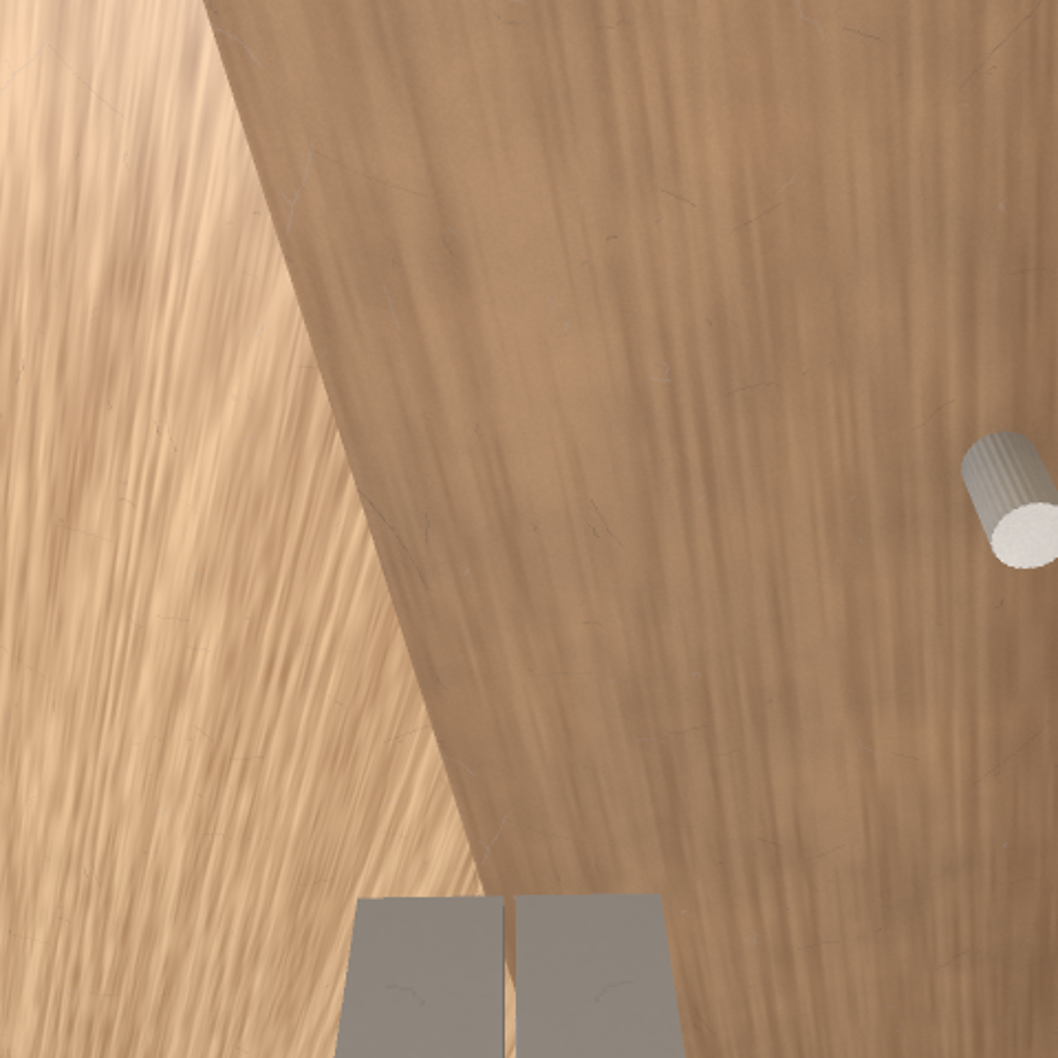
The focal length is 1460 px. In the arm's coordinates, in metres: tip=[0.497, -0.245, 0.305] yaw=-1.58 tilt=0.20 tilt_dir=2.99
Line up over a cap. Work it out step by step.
Cap: pixel (1017, 501)
Spot straight below the gripper: (538, 61)
Gap right in the picture ≈ 0.110 m
Gap up in the picture ≈ -0.089 m
Picture right, in the arm's axes = (cos(yaw), sin(yaw)) = (cos(-1.58), sin(-1.58)) = (-0.009, -1.000)
Picture up, in the arm's axes = (-sin(yaw), cos(yaw)) = (1.000, -0.009)
Move = gap right · picture right + gap up · picture up = 0.110 · (-0.009, -1.000) + (-0.089) · (1.000, -0.009) = (-0.090, -0.109) m
Goal = tip + move = (0.497, -0.245) + (-0.090, -0.109) = (0.407, -0.354) m
Distance to move = √((-0.090)² + (-0.109)²) = 0.141 m
Lined up to begin with (within 0.02 m)? 0.141 ≥ 0.02, so no
